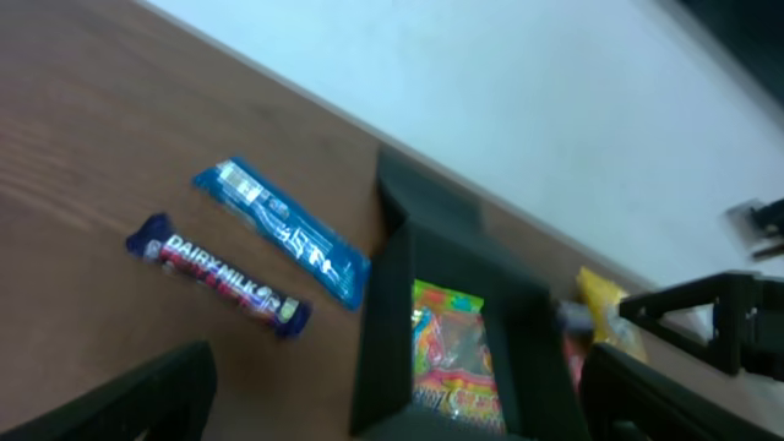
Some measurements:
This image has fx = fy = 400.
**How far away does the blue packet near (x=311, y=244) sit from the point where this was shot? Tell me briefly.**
The blue packet near (x=311, y=244) is at a depth of 36.3 centimetres.

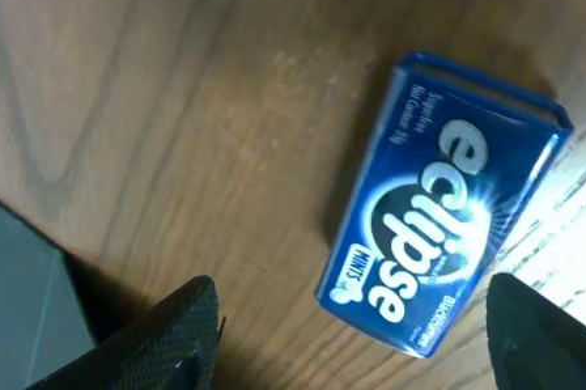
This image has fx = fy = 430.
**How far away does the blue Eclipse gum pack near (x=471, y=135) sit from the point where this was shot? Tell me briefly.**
The blue Eclipse gum pack near (x=471, y=135) is at a depth of 9.0 centimetres.

